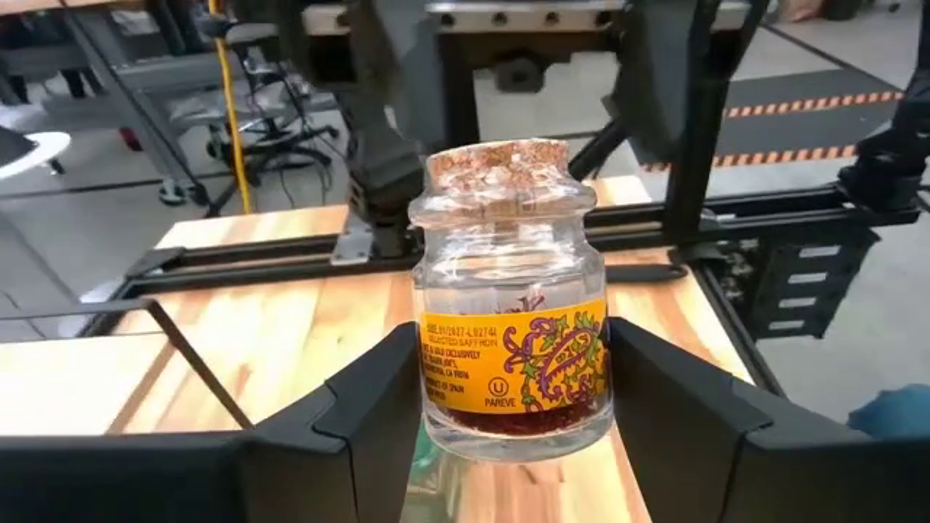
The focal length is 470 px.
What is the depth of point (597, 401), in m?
0.089
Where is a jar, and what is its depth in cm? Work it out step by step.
Pixel: (509, 273)
Edges: (501, 142), (519, 461)
Span in the image = √((519 - 501)² + (461 - 142)²) = 320 px
Physical span ≈ 5.7 cm
Depth = focal length × physical span / span in the image = 470 × 5.7 / 320 = 8.4 cm
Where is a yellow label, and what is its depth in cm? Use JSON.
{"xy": [512, 362], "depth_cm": 8.2}
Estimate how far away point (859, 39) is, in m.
3.262
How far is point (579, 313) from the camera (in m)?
0.085
